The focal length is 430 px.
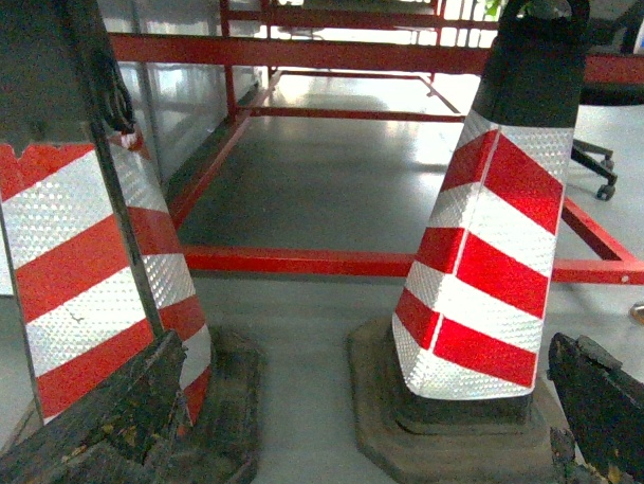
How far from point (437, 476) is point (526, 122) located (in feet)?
1.676

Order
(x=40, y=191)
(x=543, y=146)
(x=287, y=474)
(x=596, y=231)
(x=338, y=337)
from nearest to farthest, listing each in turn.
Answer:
(x=40, y=191) → (x=543, y=146) → (x=287, y=474) → (x=338, y=337) → (x=596, y=231)

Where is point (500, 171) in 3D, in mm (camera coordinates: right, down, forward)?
(217, -86, 515)

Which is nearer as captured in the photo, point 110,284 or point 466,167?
point 110,284

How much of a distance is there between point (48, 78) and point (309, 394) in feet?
2.001

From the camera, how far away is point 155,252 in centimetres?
51.8

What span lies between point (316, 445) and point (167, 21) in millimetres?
1280

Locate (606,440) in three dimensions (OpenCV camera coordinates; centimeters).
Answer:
(5.3, 3.7, 7.7)

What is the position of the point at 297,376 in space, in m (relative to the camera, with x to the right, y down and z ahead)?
(-0.046, 0.257, 0.807)

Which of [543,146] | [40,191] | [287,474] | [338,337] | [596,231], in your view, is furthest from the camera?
[596,231]

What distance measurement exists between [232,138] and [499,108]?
4.461 feet

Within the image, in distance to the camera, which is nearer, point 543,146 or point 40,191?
point 40,191

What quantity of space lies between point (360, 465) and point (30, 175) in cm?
58.7

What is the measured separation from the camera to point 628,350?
2.951ft

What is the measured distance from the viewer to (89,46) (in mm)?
417

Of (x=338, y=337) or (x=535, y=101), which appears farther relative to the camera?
(x=338, y=337)

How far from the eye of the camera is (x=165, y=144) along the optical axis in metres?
1.383

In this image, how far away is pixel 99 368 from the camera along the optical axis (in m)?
0.516

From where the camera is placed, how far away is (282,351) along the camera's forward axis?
34.01 inches

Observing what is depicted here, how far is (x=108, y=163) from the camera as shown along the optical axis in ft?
1.426

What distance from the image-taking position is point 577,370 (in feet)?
0.293

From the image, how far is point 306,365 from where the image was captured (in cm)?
82.9

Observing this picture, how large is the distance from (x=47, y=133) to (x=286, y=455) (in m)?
0.548
